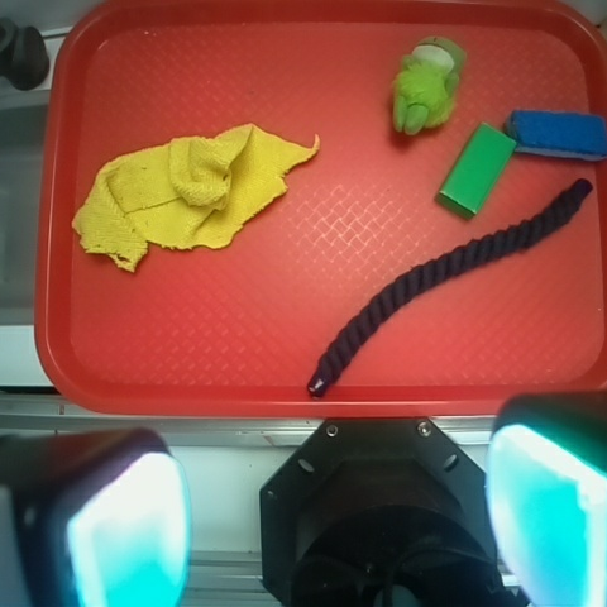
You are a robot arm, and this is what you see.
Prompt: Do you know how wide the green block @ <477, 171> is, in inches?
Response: 1 in

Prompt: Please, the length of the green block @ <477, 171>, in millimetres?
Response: 64 mm

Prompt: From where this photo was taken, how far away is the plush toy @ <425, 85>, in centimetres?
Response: 26 cm

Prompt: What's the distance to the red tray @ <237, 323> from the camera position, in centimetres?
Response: 28 cm

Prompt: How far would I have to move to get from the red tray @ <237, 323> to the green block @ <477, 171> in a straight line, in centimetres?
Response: 19 cm

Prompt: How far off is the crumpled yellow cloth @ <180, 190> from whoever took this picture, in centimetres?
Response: 26 cm

